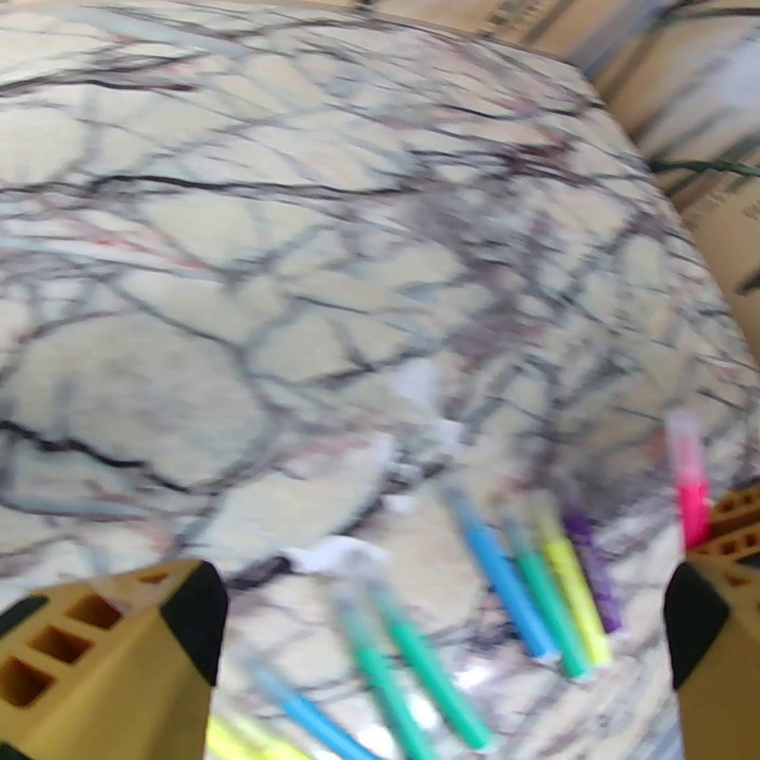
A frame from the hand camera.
### Would a gripper nudging the pink pen near (696,518) straight to the image's closest side edge push it right or left?
Right.

### From the camera's view, which side of the pink pen near (696,518) should I push, right or left, to slide it away from the blue pen near (481,538)?
Left.

### To move the purple pen near (578,524) farther from the frame's centre, would a right or left pan of the camera help?
Left.

### Which way should the camera pan to push the purple pen near (578,524) further from the centre of the view, right or left?
Left.

